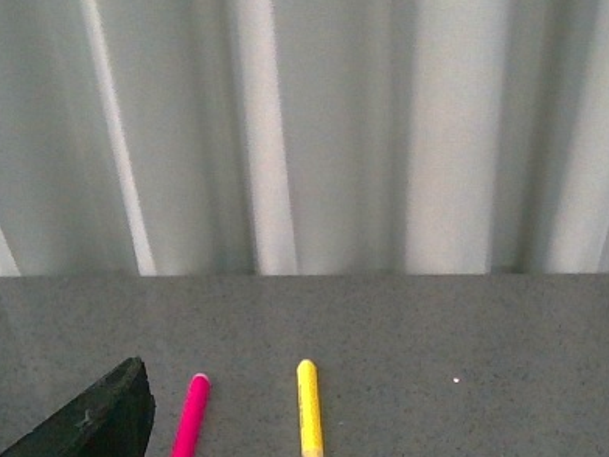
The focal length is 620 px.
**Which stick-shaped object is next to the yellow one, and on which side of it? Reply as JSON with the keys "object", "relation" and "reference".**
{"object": "pink stick", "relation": "left of", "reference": "yellow stick"}

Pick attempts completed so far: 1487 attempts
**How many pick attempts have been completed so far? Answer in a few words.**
1487 attempts

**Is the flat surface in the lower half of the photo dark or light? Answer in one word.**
Dark

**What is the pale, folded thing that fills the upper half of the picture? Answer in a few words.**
A pale grey curtain

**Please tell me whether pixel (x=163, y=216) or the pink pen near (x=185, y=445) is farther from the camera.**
pixel (x=163, y=216)

